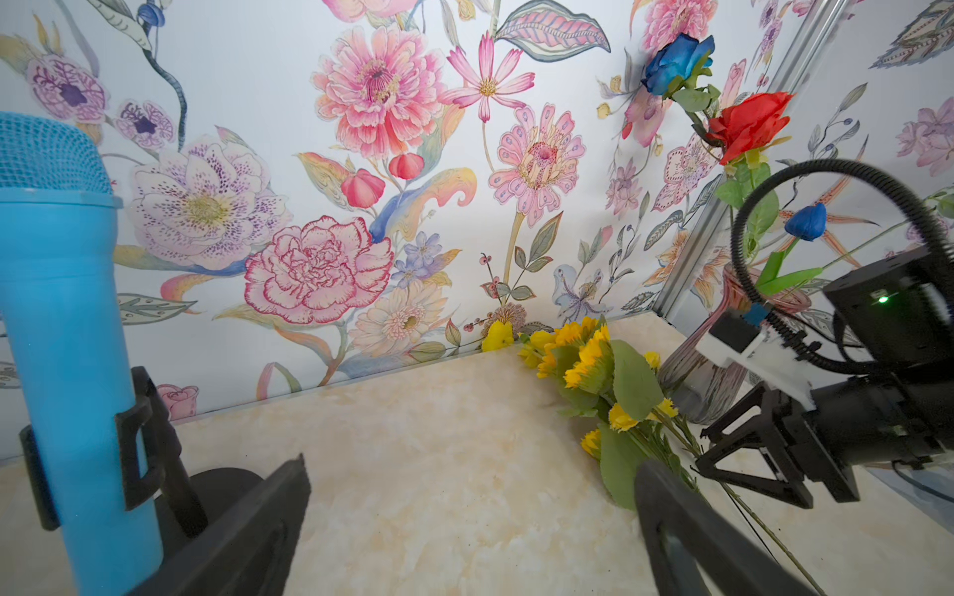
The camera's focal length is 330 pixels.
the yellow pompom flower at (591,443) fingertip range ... 37 centimeters
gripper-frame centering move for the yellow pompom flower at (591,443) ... right: 15 centimeters, then down: 26 centimeters
